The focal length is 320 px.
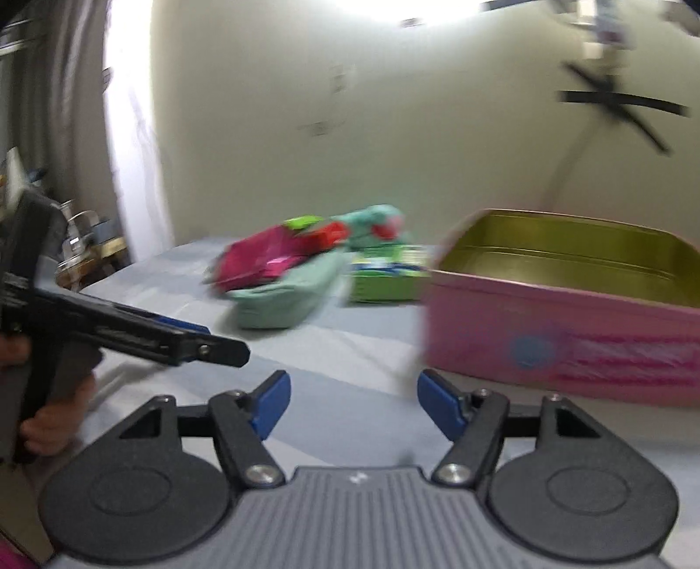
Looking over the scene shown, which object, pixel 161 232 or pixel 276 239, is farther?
pixel 161 232

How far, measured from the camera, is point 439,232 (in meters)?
0.504

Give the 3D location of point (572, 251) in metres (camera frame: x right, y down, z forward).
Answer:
(0.296, -0.067, 0.377)

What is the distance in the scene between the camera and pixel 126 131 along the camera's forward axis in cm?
63.0

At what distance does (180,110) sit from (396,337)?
31.24 inches

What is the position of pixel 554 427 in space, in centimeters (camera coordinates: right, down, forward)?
(5.0, 3.2, 6.7)

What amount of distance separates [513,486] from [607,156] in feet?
1.638

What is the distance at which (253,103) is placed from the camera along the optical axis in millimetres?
547

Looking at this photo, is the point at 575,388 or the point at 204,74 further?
the point at 204,74

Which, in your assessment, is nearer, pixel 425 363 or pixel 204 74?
pixel 425 363

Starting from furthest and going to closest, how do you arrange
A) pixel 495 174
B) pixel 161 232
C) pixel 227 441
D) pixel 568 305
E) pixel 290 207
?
1. pixel 161 232
2. pixel 290 207
3. pixel 495 174
4. pixel 568 305
5. pixel 227 441

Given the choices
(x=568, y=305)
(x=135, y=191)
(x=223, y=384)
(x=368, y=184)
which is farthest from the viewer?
(x=135, y=191)

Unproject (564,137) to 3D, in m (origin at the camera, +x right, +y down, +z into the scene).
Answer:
(0.296, -0.233, 0.355)

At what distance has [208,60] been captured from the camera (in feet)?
1.772

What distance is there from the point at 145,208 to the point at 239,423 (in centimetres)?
92.4

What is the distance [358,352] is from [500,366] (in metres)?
0.099

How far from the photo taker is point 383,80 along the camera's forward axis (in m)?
0.435

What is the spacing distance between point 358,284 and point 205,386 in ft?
0.556

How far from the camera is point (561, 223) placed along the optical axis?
371 mm

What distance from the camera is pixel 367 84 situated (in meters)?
0.448

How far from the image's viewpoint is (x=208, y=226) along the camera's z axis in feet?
2.422

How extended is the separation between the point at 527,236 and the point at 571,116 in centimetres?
19.9

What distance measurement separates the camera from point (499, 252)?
1.391 ft
